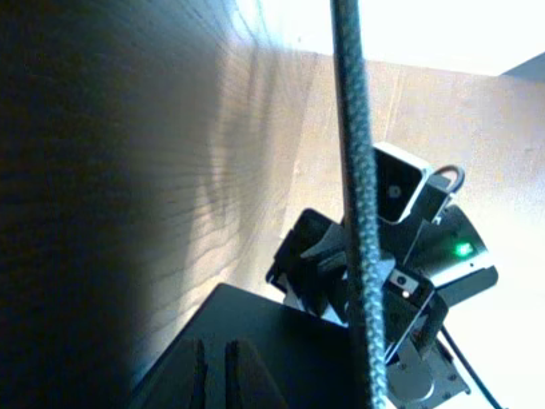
range offset the spot at x=148, y=296 behind the spot at x=83, y=91: 9.1 centimetres
nearer item, the spot at x=106, y=300 vs the spot at x=474, y=189: the spot at x=106, y=300
direct distance the spot at x=106, y=300–the spot at x=400, y=325: 20.1 centimetres
